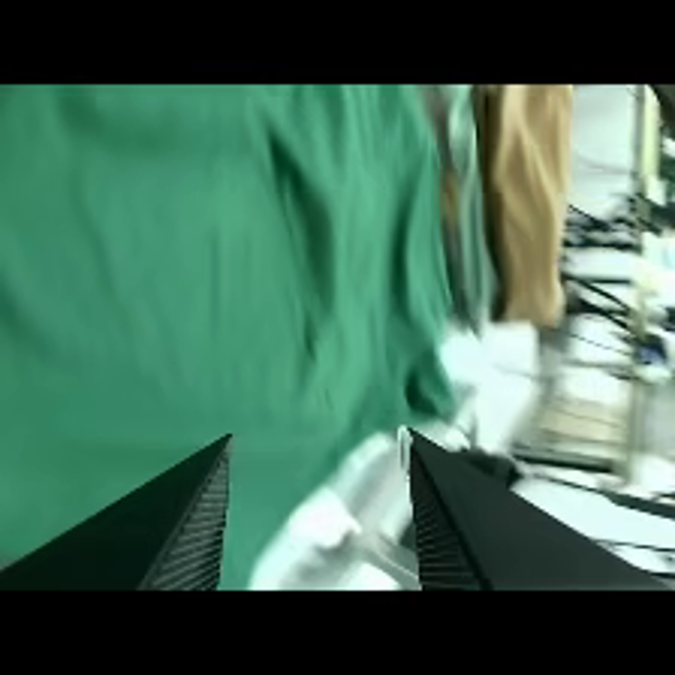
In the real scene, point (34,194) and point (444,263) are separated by 54.7 cm, point to point.
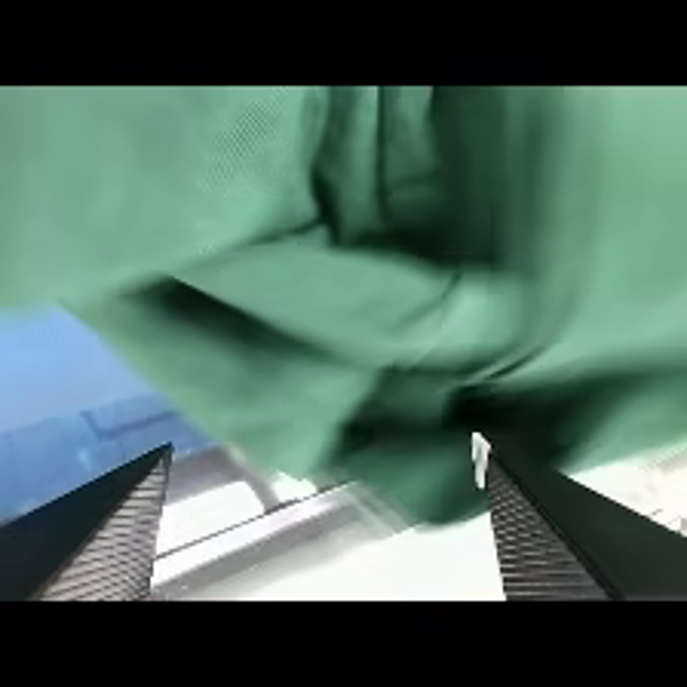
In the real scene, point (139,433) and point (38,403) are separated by 4.2 cm, point to point.
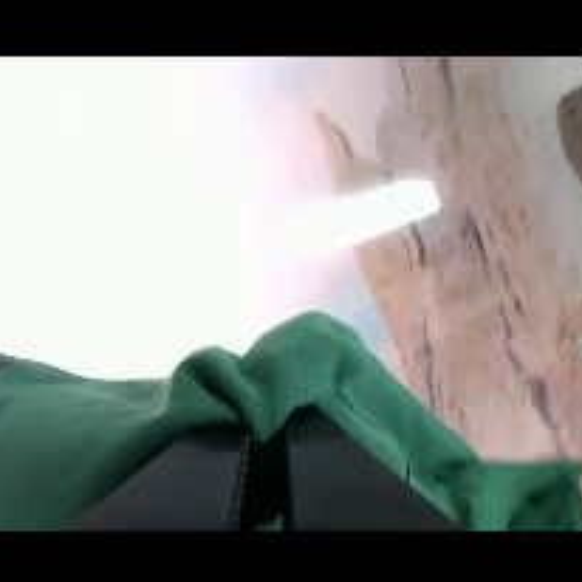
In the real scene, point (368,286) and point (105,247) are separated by 20.5 cm, point to point.
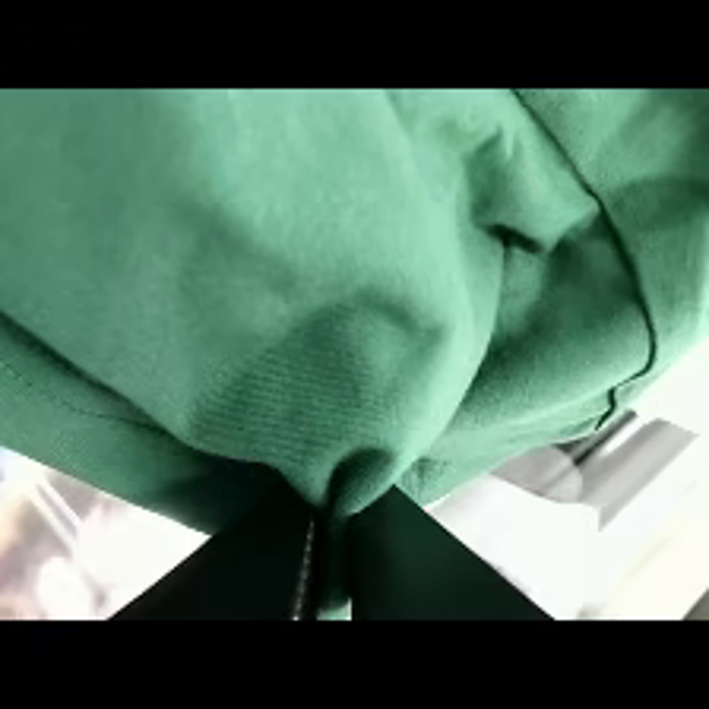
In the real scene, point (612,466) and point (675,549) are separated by 10.9 cm, point to point.
